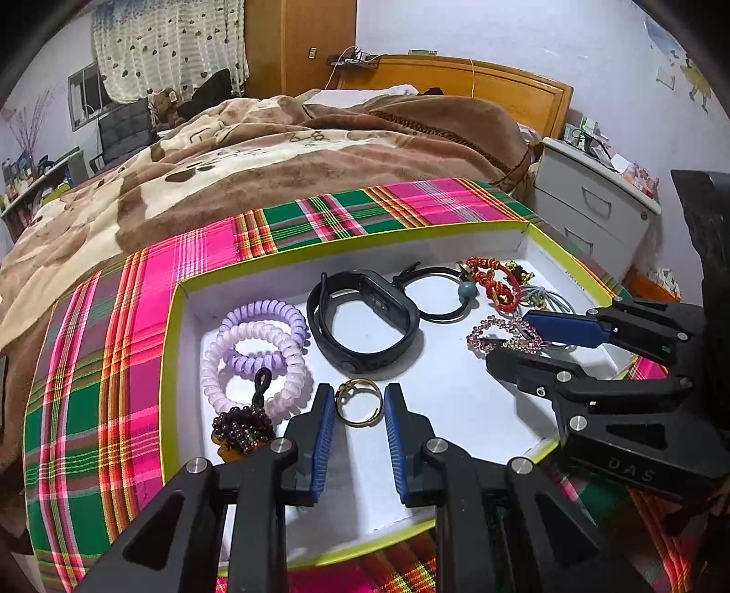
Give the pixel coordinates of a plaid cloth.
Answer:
(91,388)

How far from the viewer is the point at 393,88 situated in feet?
3.624

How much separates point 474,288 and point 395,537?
0.152m

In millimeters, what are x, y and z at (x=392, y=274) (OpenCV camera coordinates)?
(21, -30, 190)

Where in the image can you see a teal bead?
[466, 288]

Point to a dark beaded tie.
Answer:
[244, 427]

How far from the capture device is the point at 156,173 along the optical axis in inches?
20.94

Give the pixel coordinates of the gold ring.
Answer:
[358,402]

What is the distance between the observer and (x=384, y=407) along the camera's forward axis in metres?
0.120

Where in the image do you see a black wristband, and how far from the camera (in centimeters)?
(363, 319), 16.6 centimeters

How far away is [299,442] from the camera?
0.084m

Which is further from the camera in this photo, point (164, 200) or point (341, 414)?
point (164, 200)

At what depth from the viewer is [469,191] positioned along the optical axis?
0.322m

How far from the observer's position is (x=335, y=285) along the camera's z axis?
16.8 cm

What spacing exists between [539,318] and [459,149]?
649mm

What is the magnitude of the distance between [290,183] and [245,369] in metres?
0.436

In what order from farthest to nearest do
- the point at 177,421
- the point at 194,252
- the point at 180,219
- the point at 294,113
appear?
the point at 294,113
the point at 180,219
the point at 194,252
the point at 177,421

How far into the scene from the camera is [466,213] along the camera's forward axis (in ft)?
0.911

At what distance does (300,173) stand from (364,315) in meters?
0.446

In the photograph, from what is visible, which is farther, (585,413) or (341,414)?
(341,414)

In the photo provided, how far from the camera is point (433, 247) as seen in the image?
7.56 inches

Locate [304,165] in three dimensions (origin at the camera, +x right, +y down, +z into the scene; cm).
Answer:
(-11.7, -31.4, 50.5)

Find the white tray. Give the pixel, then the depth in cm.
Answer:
(525, 237), 21.6 cm
